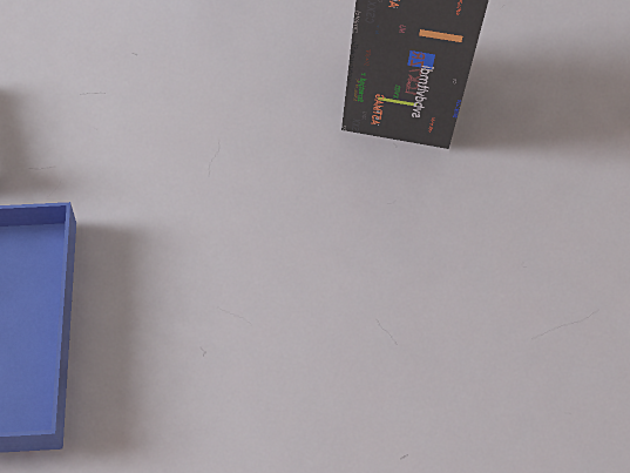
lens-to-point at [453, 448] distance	19 inches.
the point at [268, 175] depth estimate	22 inches.
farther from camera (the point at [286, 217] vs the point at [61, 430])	The point at [286, 217].
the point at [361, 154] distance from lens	23 inches.
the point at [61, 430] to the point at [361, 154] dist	10 inches.
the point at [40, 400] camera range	19 inches.
